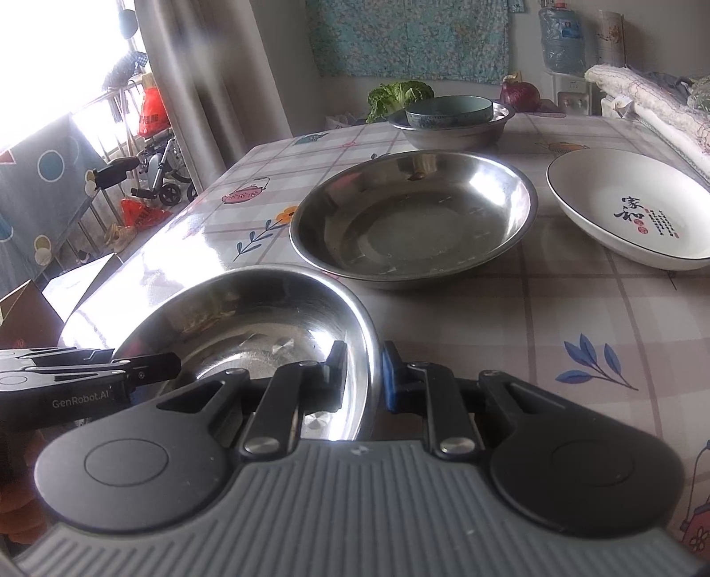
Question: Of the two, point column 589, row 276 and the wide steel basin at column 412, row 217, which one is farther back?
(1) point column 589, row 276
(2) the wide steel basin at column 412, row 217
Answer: (2) the wide steel basin at column 412, row 217

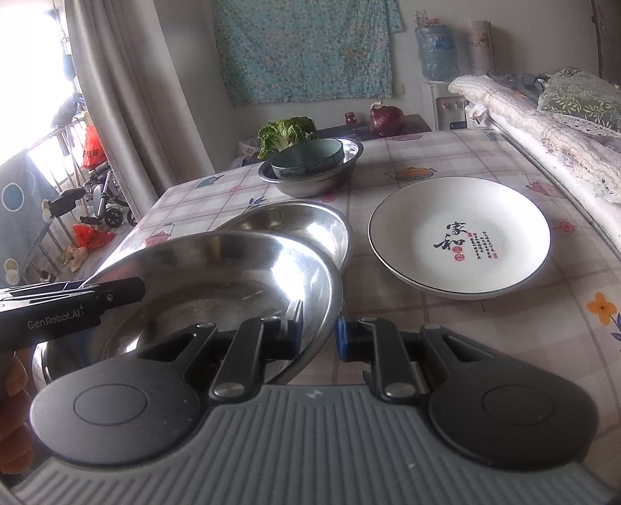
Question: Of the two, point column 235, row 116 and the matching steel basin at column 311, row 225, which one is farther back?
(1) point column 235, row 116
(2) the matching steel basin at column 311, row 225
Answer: (1) point column 235, row 116

